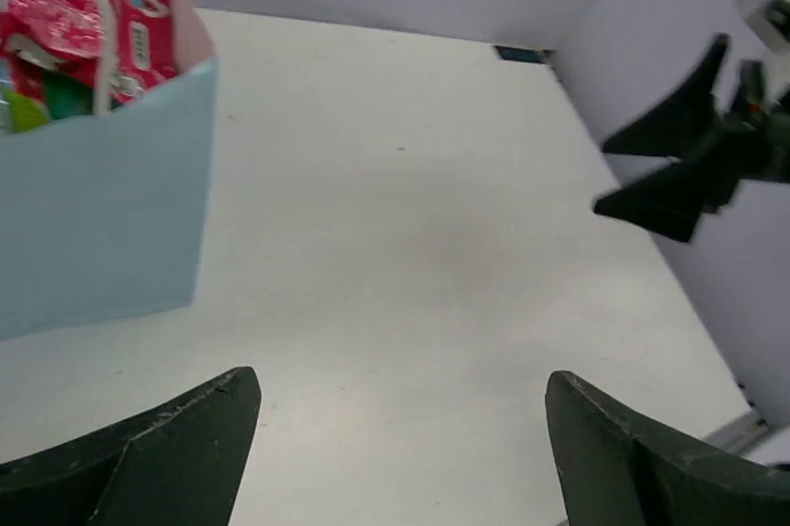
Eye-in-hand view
> How far across, left or right, is the crinkly red-pink packet from the jaws?
The TCP must translate sideways to align with the crinkly red-pink packet, by 18.0 centimetres to the left.
> How far from the tips of my gripper is the blue-white bag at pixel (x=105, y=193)?
Straight-line range from the fingertips to the blue-white bag: 23.9 centimetres.
> Camera-to-crinkly red-pink packet range?
The distance from the camera to the crinkly red-pink packet is 26.3 centimetres.
